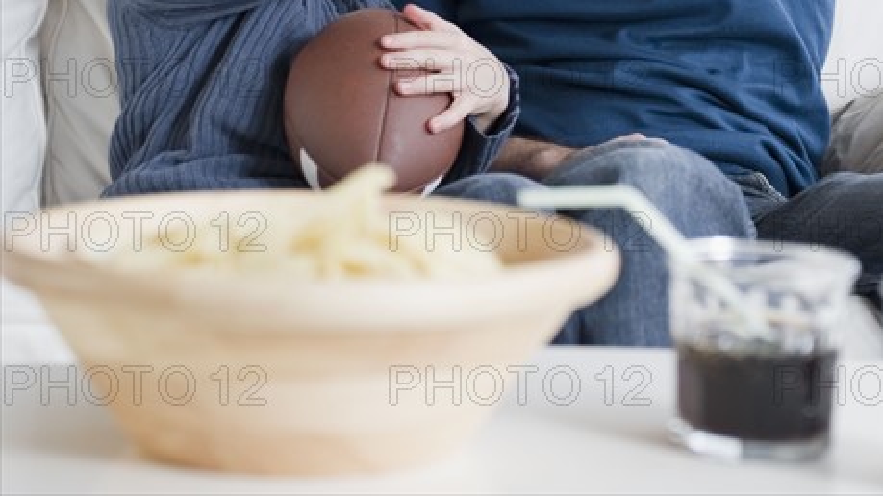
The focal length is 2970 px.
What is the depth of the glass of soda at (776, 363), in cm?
135.5
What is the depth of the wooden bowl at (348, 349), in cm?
130.7
